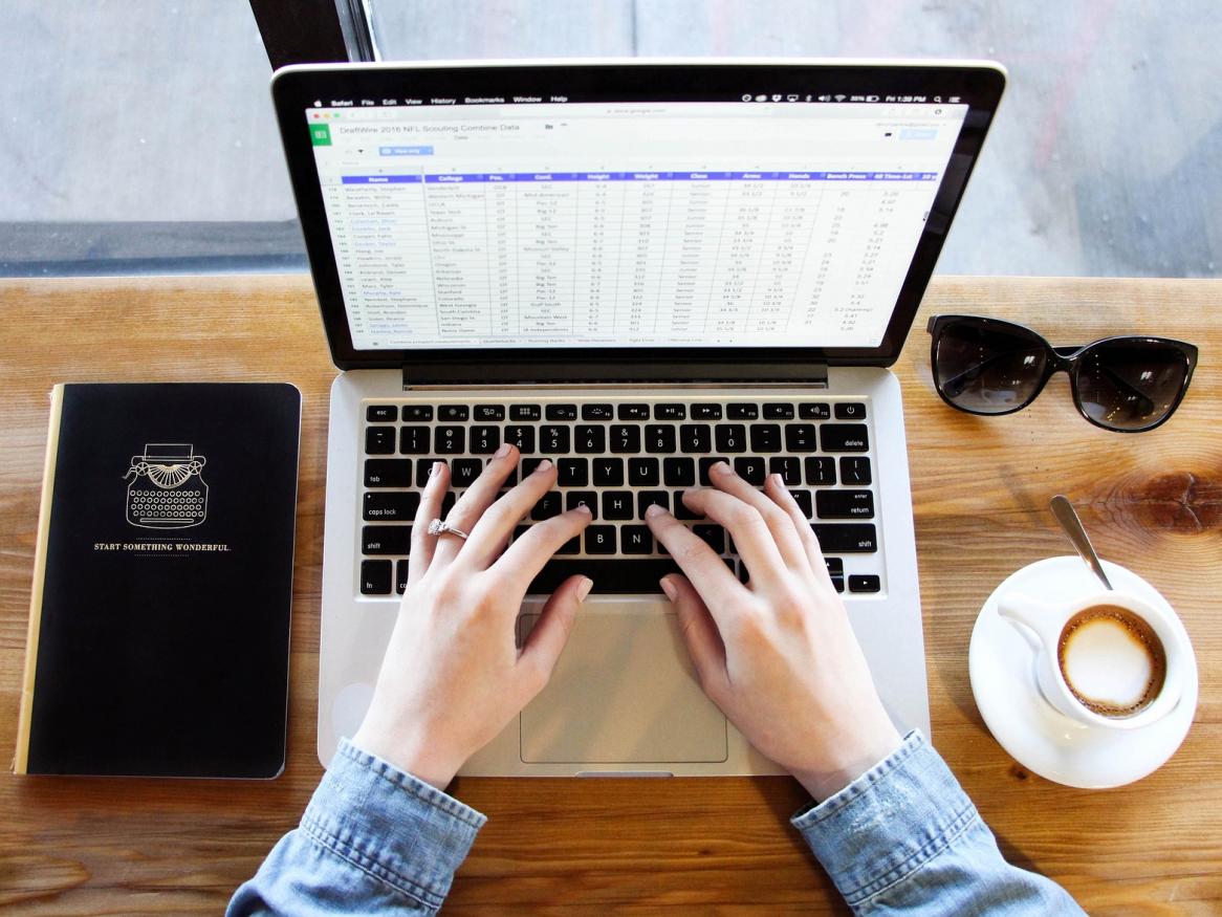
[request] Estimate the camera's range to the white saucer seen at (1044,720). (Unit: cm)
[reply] 56.7 cm
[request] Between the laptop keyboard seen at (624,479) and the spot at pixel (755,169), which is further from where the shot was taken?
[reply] the laptop keyboard seen at (624,479)
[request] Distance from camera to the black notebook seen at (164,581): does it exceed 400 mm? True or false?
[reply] true
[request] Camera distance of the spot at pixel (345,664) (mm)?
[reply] 589 mm
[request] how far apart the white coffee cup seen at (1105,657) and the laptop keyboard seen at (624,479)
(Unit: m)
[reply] 0.257 m
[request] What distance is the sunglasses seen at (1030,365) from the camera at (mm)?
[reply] 640 mm
